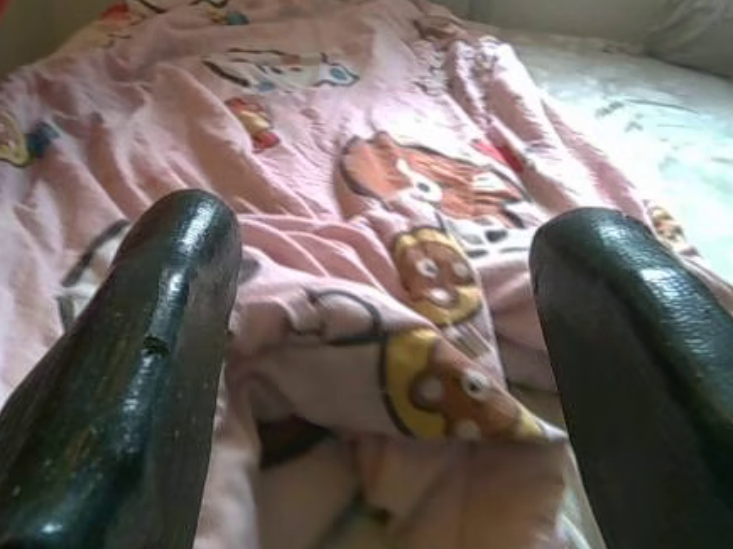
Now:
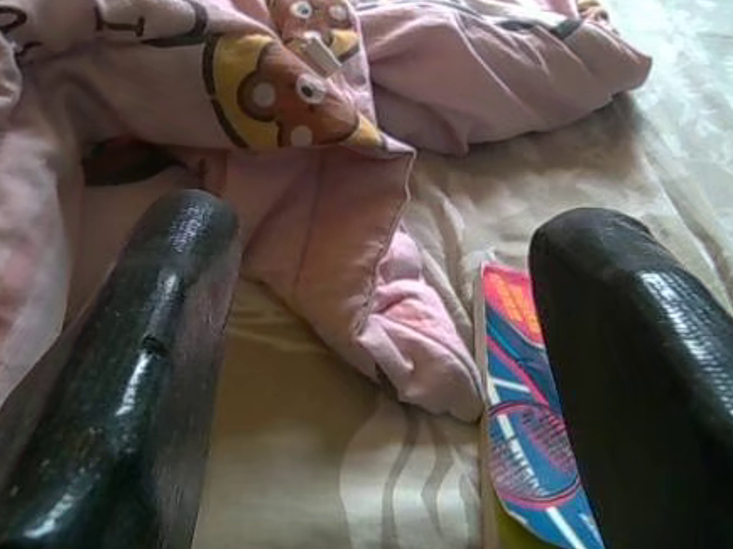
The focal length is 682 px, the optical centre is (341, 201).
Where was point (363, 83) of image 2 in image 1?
[489, 340]
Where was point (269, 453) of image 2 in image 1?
out of view
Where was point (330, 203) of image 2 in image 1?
[487, 485]
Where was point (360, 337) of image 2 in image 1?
out of view
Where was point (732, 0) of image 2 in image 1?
out of view
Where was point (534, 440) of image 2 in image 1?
out of view
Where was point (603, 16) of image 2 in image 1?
[679, 231]
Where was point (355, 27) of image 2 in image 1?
[476, 283]
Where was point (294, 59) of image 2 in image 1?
[455, 352]
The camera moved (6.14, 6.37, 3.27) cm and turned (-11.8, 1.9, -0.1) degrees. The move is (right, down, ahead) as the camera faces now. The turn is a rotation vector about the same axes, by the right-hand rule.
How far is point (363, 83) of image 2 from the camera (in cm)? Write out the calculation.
Same point in image 1: (489, 340)
Lens distortion: small
Without the rotation = (489, 340) rotated by (11.8, -1.9, 0.1) degrees = (463, 197)
Shift in y = 197 − 83 = 114 px
Pixels from centre = 197 − 201 = -4 px
Depth = (focal length × move down − pixels from centre × move ahead) / shift = (682 × 6.37 − (-4) × 3.27) / 114 = (4344.34 − (-13.08)) / 114 = 4357.42 / 114 = 38.2 cm
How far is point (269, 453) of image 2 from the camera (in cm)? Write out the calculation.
Same point in image 1: out of view, so can't triangulate
Depth ≈ 26.0 cm
